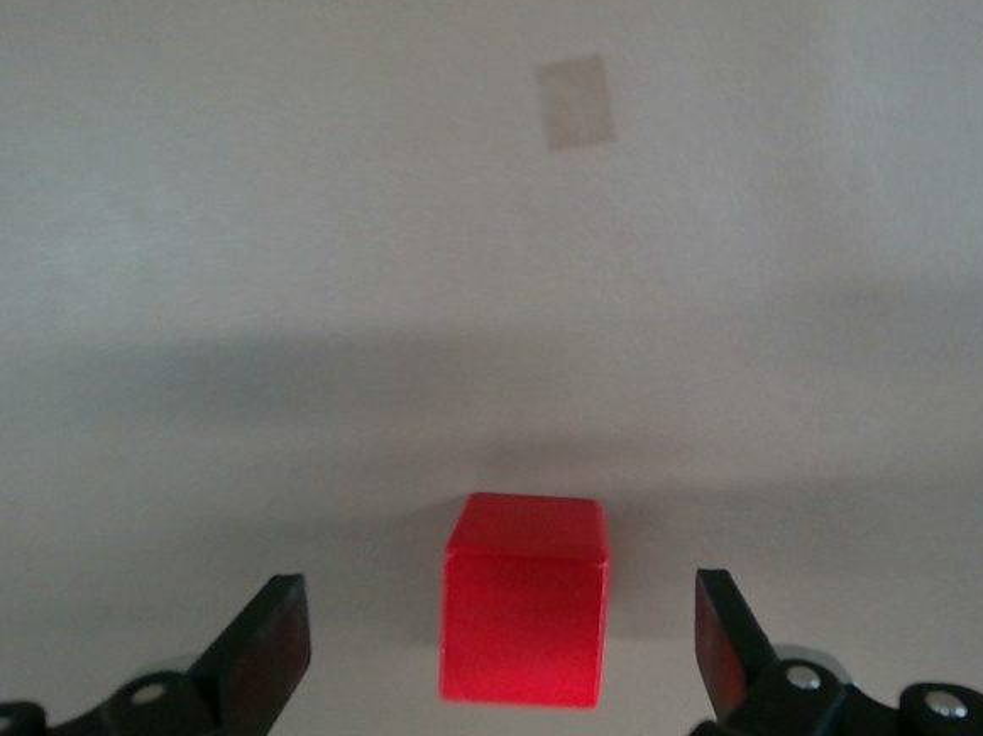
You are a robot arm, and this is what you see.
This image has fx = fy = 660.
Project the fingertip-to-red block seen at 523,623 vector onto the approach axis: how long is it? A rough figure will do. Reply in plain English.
Depth-wise, along the approach, the red block seen at 523,623 lies in front of the fingers by 2 cm.

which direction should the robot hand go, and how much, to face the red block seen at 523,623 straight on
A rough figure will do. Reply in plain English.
For a straight-on approach to the red block seen at 523,623, shift the end effector 0 cm right and 2 cm down.

